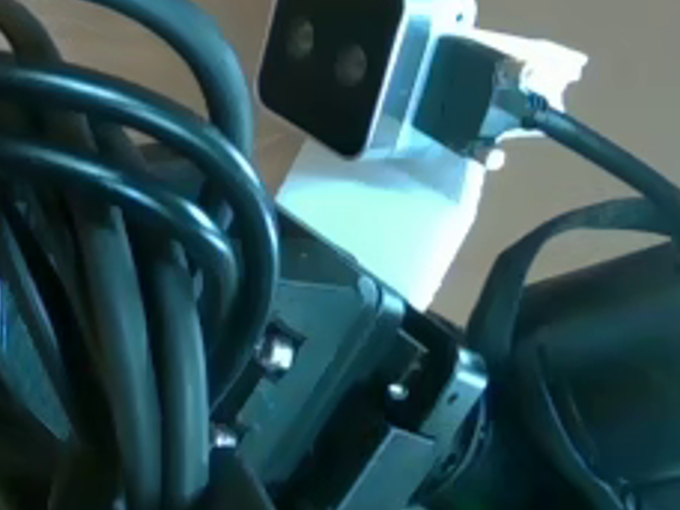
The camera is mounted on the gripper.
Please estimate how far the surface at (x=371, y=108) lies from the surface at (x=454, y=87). 1.9 cm
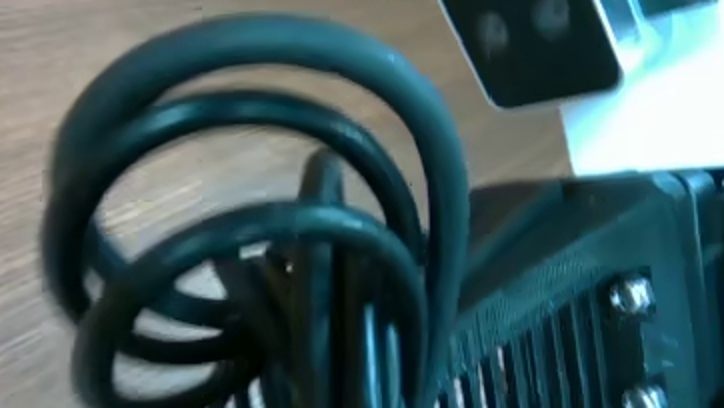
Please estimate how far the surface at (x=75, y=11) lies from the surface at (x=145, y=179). 9.8 cm
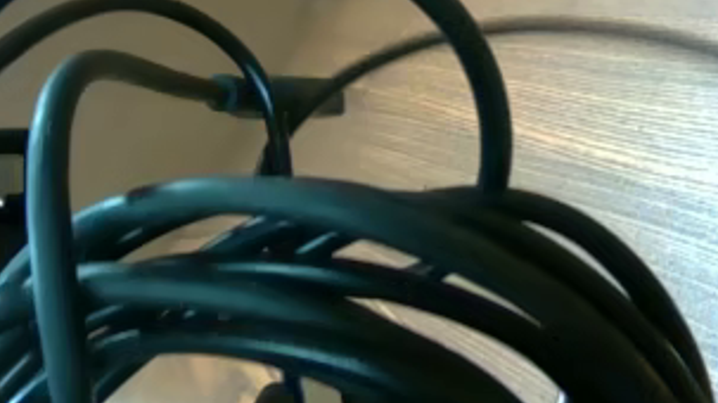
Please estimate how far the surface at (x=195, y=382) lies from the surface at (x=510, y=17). 38.7 cm
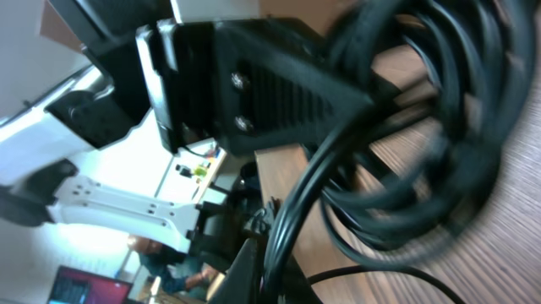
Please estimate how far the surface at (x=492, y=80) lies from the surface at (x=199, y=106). 11.3 cm
